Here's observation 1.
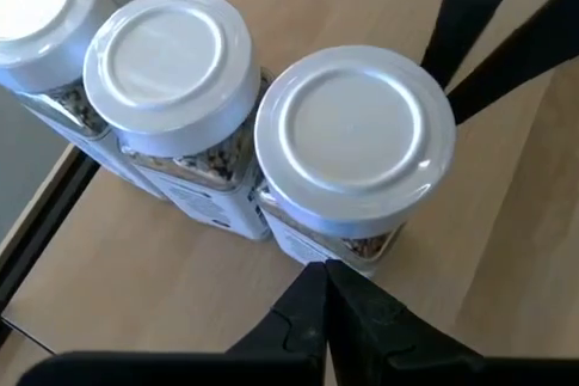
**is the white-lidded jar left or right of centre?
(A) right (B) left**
B

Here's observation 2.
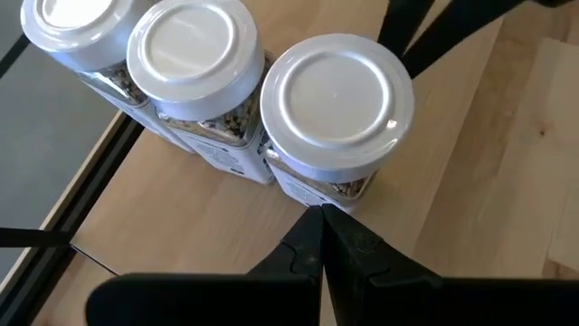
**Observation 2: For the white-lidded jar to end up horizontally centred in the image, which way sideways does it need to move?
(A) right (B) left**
A

